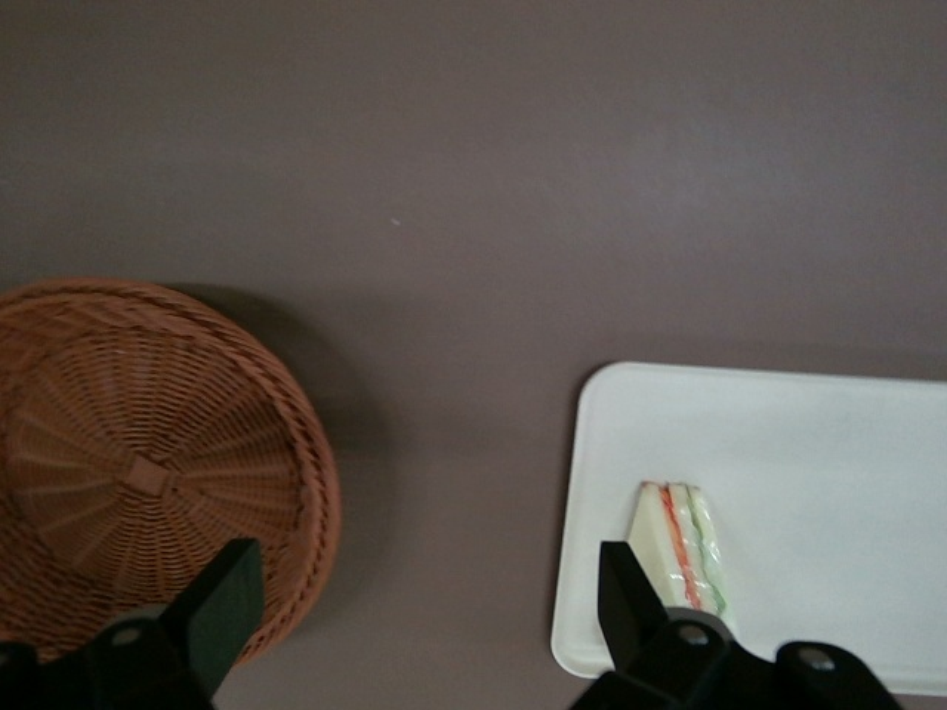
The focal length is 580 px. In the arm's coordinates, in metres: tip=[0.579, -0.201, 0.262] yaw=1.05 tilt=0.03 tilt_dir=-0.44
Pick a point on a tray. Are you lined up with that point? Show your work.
Tray: at (829, 488)
Going straight down, the gripper lands at: (457, 365)
Error right in the image ≈ 0.284 m
Error up in the image ≈ -0.102 m
Image right, in the arm's axes = (cos(yaw), sin(yaw)) = (cos(1.05), sin(1.05)) = (0.498, 0.867)
Image up, in the arm's axes = (-sin(yaw), cos(yaw)) = (-0.867, 0.498)
Move = error right · image right + error up · image up = 0.284 · (0.498, 0.867) + (-0.102) · (-0.867, 0.498) = (0.230, 0.195) m
New position = tip + move = (0.579, -0.201) + (0.230, 0.195) = (0.809, -0.006) m
Length of the move = √(0.230² + 0.195²) = 0.302 m
Lined up (within 0.02 m)? 0.302 ≥ 0.02, so no
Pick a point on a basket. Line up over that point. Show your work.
Basket: at (148, 460)
Going straight down, the gripper lands at: (457, 365)
Error right in the image ≈ -0.226 m
Error up in the image ≈ -0.065 m
Image right, in the arm's axes = (cos(yaw), sin(yaw)) = (cos(1.05), sin(1.05)) = (0.498, 0.867)
Image up, in the arm's axes = (-sin(yaw), cos(yaw)) = (-0.867, 0.498)
Move = error right · image right + error up · image up = -0.226 · (0.498, 0.867) + (-0.065) · (-0.867, 0.498) = (-0.056, -0.228) m
New position = tip + move = (0.579, -0.201) + (-0.056, -0.228) = (0.523, -0.429) m
Length of the move = √((-0.056)² + (-0.228)²) = 0.235 m
Lined up to begin with (within 0.02 m)? 0.235 ≥ 0.02, so no
